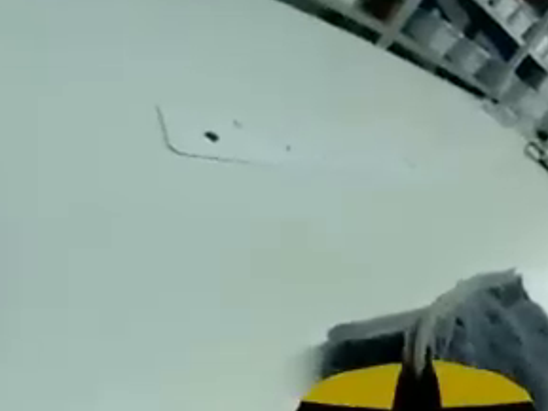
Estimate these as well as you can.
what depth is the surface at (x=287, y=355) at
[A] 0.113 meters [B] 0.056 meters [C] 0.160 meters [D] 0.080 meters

[C] 0.160 meters

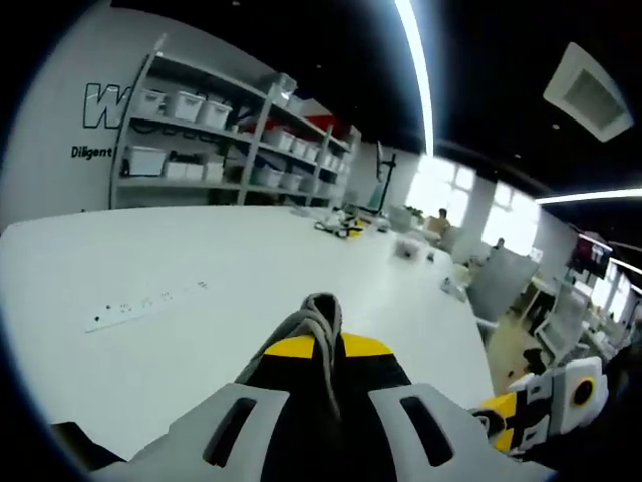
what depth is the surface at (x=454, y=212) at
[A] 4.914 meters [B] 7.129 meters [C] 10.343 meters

[A] 4.914 meters

